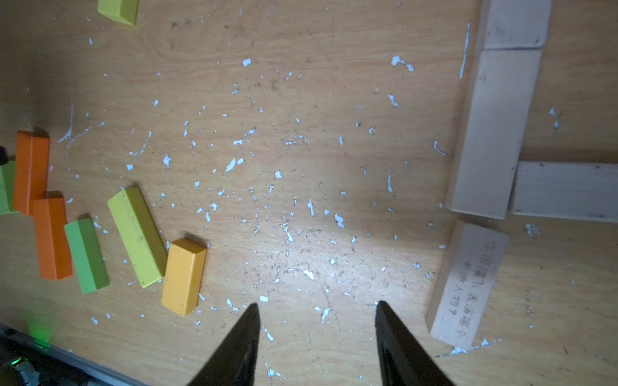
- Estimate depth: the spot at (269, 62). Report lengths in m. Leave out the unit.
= 0.174
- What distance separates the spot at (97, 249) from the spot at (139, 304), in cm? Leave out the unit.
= 7.6
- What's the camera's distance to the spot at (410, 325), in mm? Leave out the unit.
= 159
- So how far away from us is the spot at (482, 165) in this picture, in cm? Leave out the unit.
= 12.7
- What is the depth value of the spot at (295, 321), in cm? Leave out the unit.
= 18.4
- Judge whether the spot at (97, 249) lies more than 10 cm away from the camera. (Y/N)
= Y
